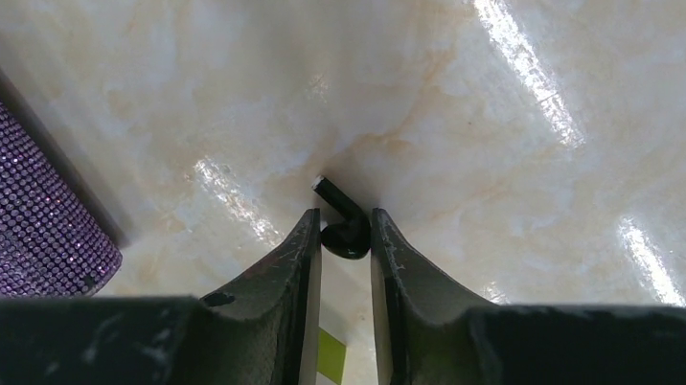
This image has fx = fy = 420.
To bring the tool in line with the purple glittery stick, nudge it left.
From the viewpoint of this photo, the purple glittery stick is 5.3 inches away.
